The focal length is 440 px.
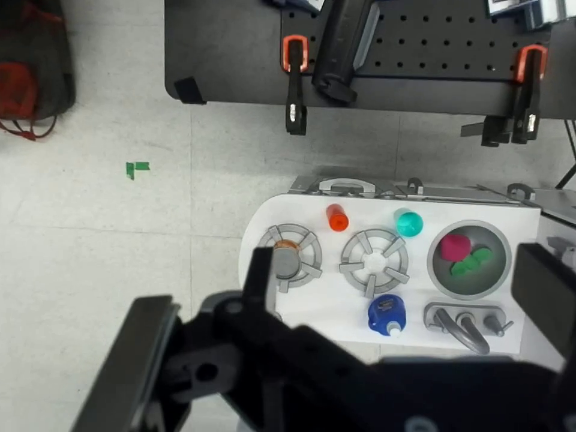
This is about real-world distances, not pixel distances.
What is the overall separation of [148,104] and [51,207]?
1.502 feet

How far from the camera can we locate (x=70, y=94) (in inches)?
51.67

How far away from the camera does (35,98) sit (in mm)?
1259

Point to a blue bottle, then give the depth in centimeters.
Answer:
(387, 314), 83.1 centimeters

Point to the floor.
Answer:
(84, 252)

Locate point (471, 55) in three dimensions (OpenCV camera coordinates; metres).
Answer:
(0.212, -0.186, 0.496)

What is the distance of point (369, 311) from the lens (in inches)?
34.04

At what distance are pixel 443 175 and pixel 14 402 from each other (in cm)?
162.6

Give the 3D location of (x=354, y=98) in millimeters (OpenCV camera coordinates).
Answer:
(80, -141, 521)

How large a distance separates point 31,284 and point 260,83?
129.4cm

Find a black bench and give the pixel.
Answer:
[221,54]

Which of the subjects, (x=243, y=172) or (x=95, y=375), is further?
(x=95, y=375)

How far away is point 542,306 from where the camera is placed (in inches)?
5.05

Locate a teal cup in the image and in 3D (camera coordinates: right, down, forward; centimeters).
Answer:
[409, 222], at (22.7, 1.3, 80.9)

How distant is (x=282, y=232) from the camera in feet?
2.886

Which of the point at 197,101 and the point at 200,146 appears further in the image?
the point at 200,146

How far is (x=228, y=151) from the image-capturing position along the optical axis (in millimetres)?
1342

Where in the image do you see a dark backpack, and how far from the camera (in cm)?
(12,72), 123.5 cm

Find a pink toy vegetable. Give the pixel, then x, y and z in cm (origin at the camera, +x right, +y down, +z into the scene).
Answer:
[455,247], at (32.8, 6.2, 84.2)

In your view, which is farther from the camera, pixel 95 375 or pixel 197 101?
pixel 95 375

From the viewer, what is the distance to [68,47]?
1306mm

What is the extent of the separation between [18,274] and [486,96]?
59.64 inches

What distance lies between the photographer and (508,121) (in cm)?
51.2
